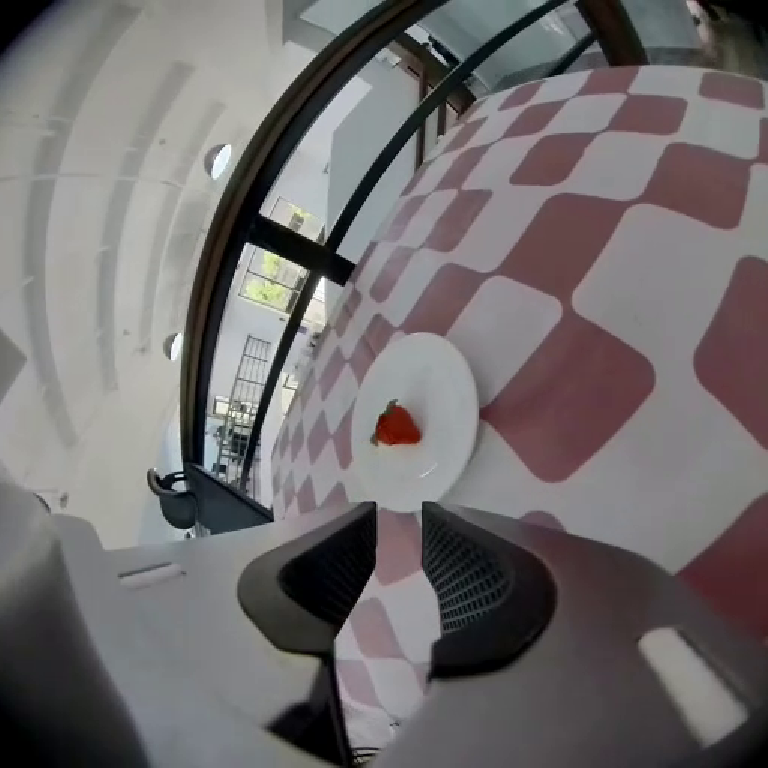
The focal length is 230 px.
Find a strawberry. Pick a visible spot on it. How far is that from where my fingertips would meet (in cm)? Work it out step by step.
Where the fingertips would meet: at (386, 496), depth ≈ 10.7 cm
Strawberry: at (396, 426), depth ≈ 17.9 cm
Forward = object depth - fingertip depth = 17.9 - 10.7 = 7.2 cm
Right of the fingertips ≈ 0.4 cm
Down from the fingertips ≈ -2.3 cm
Total distance = √(forward² + right² + down²) = √(7.2² + 0.4² + (-2.3)²) = 7.6 cm
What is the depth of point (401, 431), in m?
0.178
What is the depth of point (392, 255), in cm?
30.0
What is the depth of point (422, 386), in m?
0.193
